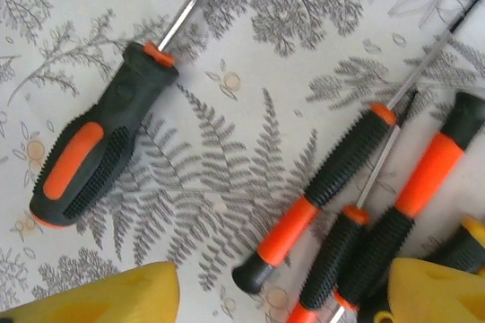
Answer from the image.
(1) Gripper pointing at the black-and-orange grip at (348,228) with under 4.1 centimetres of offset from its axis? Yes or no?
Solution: Yes.
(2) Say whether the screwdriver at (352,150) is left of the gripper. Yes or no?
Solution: No.
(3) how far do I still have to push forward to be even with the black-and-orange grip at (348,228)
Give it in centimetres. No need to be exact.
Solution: 4 centimetres.
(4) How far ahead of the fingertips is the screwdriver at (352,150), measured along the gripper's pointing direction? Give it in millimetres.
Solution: 50 millimetres.
